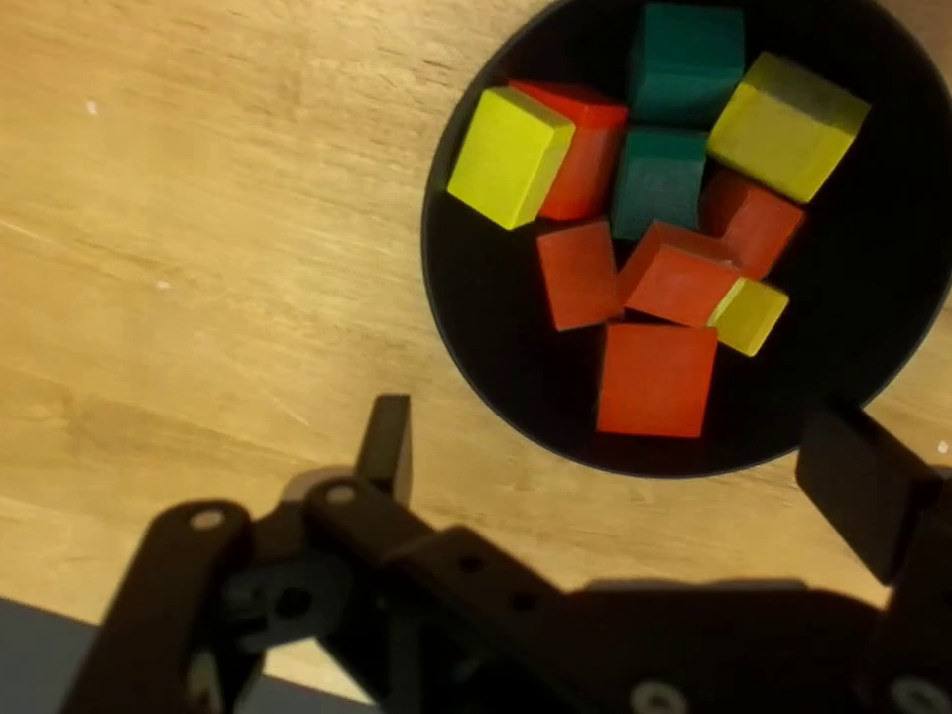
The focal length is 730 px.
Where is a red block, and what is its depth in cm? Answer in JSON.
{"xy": [658, 355], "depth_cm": 27.0}
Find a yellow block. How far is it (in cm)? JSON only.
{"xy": [790, 120], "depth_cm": 23.7}
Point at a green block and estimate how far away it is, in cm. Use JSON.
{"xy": [662, 155], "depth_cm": 24.5}
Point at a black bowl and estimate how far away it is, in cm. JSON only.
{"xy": [865, 269], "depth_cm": 26.2}
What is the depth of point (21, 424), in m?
0.361
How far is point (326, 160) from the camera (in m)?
0.298
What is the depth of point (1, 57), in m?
0.294
